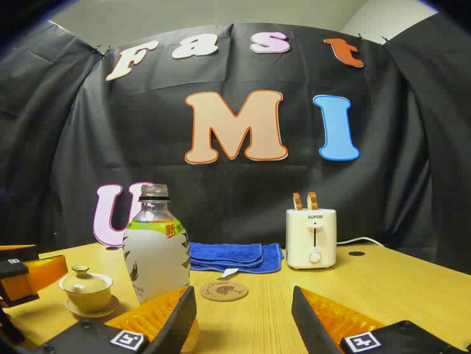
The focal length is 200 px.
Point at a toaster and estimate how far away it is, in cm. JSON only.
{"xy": [312, 237], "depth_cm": 46.5}
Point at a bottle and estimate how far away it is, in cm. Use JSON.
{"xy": [156, 247], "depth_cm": 14.3}
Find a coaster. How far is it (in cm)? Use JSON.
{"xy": [224, 290], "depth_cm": 37.0}
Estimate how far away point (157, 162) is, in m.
0.723
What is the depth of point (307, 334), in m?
0.094
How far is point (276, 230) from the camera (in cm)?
72.0
